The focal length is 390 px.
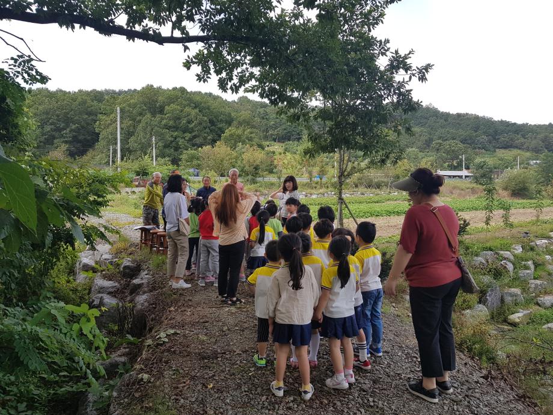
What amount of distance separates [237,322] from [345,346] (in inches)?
68.5

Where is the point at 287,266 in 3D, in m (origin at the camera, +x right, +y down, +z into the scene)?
(0.09, 0.49, 3.27)

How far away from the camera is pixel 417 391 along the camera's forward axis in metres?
3.41

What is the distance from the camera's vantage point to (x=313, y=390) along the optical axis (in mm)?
3398

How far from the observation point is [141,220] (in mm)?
16578

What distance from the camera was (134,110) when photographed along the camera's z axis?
6162 cm

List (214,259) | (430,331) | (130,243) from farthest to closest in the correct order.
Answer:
(130,243), (214,259), (430,331)

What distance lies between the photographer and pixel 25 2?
5105mm

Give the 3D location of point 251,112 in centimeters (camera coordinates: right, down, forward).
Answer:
(-478, -1824, 7556)

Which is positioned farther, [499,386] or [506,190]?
[506,190]

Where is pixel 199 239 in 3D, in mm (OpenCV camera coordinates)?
(-1321, 540, 6750)

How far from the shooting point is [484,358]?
4895 millimetres

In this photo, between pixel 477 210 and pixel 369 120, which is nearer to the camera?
pixel 369 120

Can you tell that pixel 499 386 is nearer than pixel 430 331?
No

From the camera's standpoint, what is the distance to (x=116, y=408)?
3260 millimetres

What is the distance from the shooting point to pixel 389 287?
3.17 metres

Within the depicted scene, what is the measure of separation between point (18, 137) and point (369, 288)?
8592 mm

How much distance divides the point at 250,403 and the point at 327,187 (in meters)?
30.4

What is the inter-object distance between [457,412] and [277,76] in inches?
212

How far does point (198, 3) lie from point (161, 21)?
0.77 m

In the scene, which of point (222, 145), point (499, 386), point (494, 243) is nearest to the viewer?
point (499, 386)

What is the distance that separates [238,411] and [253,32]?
5.05m

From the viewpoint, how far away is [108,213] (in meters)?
18.9
